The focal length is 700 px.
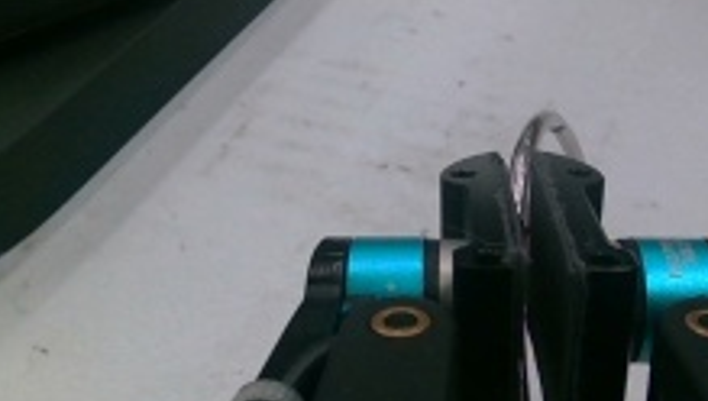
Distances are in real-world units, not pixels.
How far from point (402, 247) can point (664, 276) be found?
33 mm

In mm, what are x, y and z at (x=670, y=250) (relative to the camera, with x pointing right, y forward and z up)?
(40, 83, -6)

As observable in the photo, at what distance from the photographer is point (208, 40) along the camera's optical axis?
0.278 metres

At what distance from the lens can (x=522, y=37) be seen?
26.7cm

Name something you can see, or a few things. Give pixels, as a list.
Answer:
- key ring (535, 130)

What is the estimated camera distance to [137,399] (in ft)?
0.628

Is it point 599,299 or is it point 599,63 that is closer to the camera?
point 599,299

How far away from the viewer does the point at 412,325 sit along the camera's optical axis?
75mm

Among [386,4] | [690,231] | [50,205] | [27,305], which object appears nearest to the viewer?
[690,231]

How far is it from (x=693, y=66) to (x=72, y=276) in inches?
8.66

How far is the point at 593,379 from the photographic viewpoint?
0.265 feet

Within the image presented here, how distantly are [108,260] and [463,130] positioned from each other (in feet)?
0.392

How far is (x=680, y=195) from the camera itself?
20.6 centimetres

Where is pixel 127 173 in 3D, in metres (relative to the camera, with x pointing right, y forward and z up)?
(-0.075, 0.248, 0.009)

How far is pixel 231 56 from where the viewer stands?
0.284m

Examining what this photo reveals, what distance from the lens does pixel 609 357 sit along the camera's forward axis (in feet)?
0.262

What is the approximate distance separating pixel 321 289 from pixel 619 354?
3.7cm

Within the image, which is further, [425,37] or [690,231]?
[425,37]
